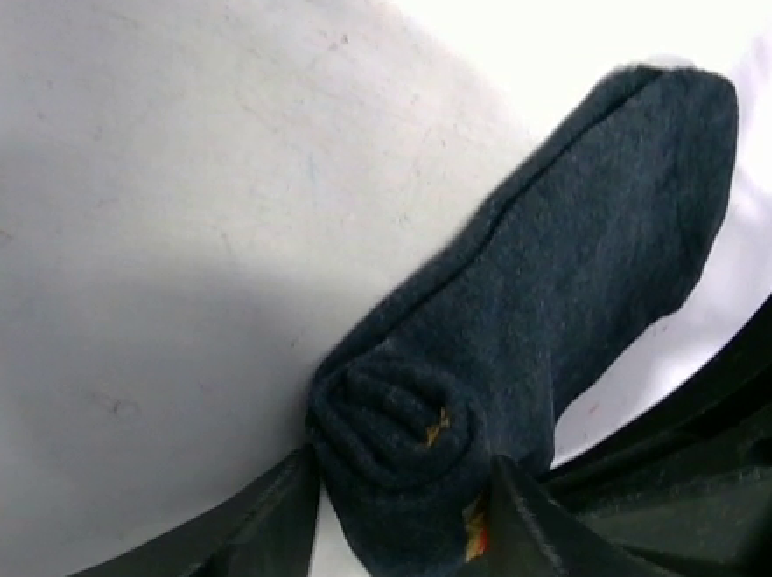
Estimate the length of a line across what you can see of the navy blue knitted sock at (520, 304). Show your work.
True span: about 14.2 cm
Edge pixels: (360, 558), (668, 70)
Apparent span = sqrt((668 - 360)^2 + (558 - 70)^2) = 577 px
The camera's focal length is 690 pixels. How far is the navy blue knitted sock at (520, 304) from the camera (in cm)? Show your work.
Depth = focal length * true span / apparent span = 690 * 14.2 / 577 = 17.0 cm
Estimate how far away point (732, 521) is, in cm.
15.8
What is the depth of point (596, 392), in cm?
23.2
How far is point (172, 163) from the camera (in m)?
0.10
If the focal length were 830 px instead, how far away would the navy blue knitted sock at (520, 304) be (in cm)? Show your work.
Depth = focal length * true span / apparent span = 830 * 14.2 / 577 = 20.4 cm
